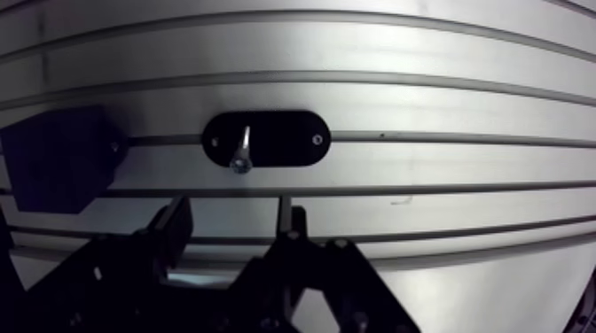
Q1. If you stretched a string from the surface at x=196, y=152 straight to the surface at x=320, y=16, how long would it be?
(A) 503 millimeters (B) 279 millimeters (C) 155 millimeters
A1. C

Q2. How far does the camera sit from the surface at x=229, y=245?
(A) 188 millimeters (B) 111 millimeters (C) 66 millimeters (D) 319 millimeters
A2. D

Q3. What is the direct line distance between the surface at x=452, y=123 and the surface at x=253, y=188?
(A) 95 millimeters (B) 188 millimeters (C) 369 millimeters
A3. B

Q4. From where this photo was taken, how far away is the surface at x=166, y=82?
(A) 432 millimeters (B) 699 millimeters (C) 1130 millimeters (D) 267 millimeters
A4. D

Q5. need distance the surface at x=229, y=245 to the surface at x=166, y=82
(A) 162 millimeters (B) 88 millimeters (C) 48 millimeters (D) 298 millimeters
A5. A

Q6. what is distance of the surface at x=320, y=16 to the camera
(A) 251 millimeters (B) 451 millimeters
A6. A

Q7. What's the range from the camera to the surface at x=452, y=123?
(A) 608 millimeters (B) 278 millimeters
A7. B

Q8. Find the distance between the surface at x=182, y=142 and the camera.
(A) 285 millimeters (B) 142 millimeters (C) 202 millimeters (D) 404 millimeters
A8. A

